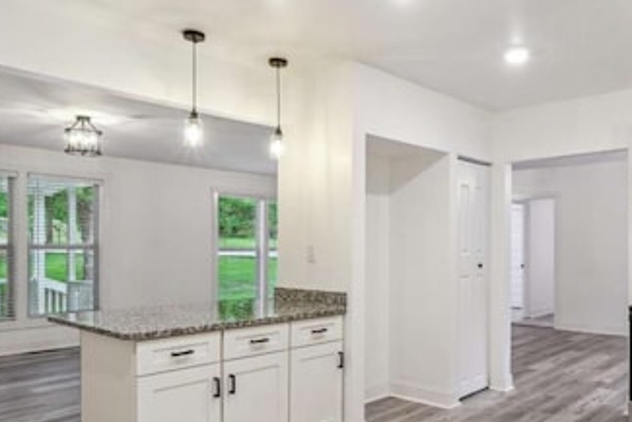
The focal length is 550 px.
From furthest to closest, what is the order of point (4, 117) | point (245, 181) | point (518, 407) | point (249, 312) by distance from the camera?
point (245, 181)
point (4, 117)
point (518, 407)
point (249, 312)

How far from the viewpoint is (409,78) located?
402 centimetres

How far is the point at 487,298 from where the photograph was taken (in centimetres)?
473

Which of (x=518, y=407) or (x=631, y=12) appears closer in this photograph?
(x=631, y=12)

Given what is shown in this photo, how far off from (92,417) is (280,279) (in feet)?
5.08

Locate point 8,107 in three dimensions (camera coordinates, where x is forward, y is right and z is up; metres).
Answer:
(5.14, -2.52, 0.83)

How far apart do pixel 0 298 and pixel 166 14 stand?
5.15 m

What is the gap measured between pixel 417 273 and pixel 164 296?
4648mm

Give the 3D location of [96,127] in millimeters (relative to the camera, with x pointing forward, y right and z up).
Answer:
(5784, -2065, 775)

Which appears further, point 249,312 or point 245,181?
point 245,181

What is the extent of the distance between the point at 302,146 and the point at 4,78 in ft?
6.70

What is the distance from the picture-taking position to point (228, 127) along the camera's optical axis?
542 centimetres

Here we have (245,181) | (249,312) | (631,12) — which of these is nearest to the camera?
(631,12)

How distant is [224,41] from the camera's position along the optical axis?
11.7 feet

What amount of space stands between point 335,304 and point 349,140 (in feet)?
3.53

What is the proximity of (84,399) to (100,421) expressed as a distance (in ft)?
0.66

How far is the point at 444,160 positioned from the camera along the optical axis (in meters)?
4.40

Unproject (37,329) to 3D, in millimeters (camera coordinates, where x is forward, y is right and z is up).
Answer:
(7050, -3267, -1454)

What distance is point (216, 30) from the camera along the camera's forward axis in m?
3.38

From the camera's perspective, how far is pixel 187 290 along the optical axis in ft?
27.1

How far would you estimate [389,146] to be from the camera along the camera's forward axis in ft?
13.9

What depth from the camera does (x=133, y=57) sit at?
11.4 ft

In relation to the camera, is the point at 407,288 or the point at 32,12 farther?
the point at 407,288
